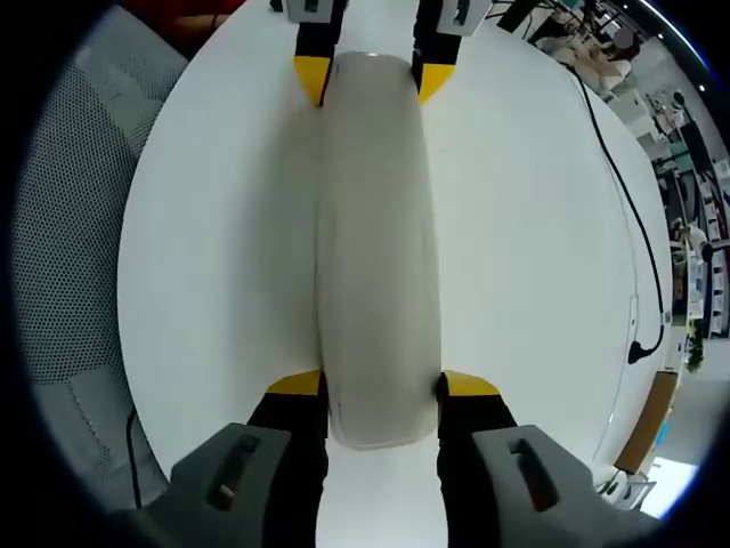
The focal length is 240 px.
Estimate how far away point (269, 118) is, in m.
0.128
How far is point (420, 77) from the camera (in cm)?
10.7
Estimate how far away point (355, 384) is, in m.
0.089
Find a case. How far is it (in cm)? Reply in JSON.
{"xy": [376, 228], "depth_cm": 9.5}
